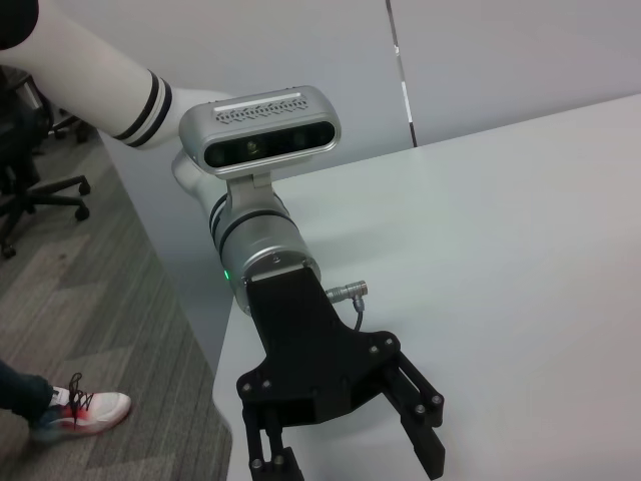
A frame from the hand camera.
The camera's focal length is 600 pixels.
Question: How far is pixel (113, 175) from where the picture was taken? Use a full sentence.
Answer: From the viewpoint of this photo, pixel (113, 175) is 341.5 centimeters away.

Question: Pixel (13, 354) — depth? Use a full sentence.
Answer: From where the picture was taken, pixel (13, 354) is about 204.5 centimeters away.

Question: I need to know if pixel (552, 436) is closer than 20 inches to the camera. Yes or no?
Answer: yes

